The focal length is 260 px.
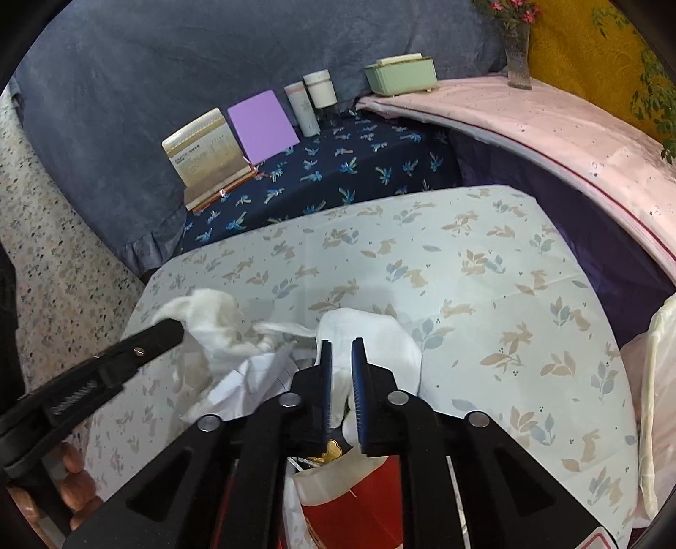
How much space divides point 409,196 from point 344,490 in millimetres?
325

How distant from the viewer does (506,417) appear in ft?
0.446

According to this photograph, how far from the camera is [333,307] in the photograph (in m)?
0.244

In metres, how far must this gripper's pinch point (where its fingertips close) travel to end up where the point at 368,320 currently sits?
0.062

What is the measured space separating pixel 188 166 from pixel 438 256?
0.767 m

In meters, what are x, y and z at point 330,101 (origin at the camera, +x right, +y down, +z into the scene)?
(-0.030, -0.583, 0.692)

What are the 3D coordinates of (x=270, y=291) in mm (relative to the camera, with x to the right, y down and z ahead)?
(-79, 8, 289)

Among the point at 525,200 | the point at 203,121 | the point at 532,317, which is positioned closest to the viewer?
the point at 532,317

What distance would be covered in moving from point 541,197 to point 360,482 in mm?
614

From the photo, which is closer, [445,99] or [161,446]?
[161,446]

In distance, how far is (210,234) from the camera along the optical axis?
1.644ft

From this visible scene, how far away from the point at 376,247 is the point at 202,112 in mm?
748

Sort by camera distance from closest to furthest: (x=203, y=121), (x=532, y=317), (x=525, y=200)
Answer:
1. (x=532, y=317)
2. (x=525, y=200)
3. (x=203, y=121)

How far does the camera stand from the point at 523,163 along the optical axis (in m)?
0.424

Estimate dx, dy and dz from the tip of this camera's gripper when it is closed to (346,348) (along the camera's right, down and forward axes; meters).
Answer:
(0.003, 0.007, 0.046)

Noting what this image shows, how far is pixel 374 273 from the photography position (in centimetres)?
25.6

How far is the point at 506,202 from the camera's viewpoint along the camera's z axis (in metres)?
0.269

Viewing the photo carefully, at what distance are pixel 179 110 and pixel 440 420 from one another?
907mm

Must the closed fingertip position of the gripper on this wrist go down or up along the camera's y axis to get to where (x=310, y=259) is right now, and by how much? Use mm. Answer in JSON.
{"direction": "up", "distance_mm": 64}

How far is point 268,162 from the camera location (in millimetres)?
676

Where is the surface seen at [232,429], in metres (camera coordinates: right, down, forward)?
(-0.033, 0.045, 0.067)

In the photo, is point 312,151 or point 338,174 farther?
point 312,151

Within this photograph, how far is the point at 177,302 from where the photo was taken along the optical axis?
14.1 cm

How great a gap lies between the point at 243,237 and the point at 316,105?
1.935 ft

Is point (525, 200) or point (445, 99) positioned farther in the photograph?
point (445, 99)

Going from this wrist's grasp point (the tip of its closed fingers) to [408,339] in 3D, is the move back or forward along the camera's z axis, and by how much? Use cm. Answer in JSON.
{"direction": "forward", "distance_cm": 5.1}

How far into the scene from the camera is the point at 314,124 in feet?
2.399
